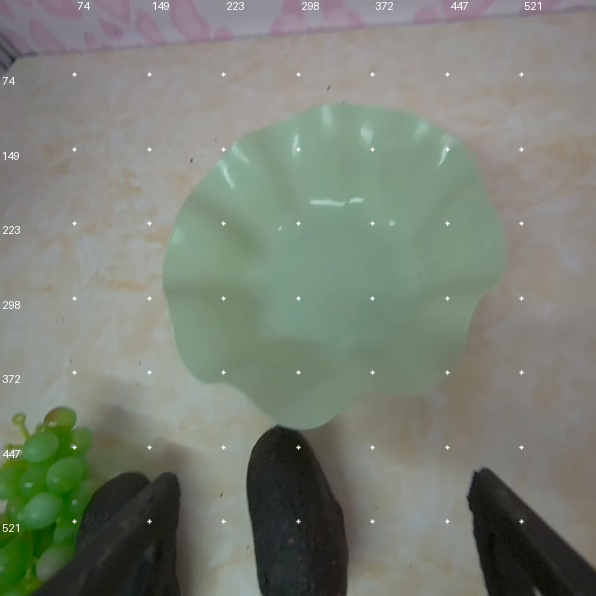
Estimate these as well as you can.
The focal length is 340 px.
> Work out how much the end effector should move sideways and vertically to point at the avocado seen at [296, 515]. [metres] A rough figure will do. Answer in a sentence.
That's 0.01 metres left and 0.09 metres down.
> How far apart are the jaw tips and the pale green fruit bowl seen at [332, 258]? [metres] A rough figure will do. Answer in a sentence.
The pale green fruit bowl seen at [332, 258] is 0.20 metres away.
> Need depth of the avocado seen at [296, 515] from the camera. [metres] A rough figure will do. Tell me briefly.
Maybe 0.18 metres.
